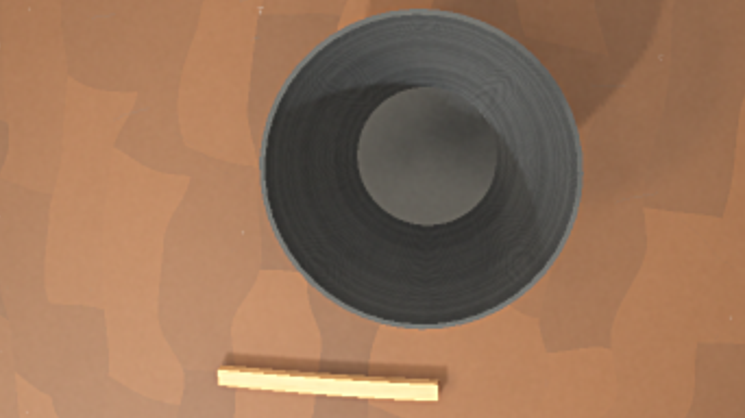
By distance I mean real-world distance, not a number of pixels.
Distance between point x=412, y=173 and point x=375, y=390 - 10.3 centimetres
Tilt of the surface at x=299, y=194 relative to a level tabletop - 63°
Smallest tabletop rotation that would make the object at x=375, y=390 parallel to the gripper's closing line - 1°
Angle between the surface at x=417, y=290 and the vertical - 27°
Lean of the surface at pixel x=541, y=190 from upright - 29°
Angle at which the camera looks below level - 75°
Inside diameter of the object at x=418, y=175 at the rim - 11.1 centimetres
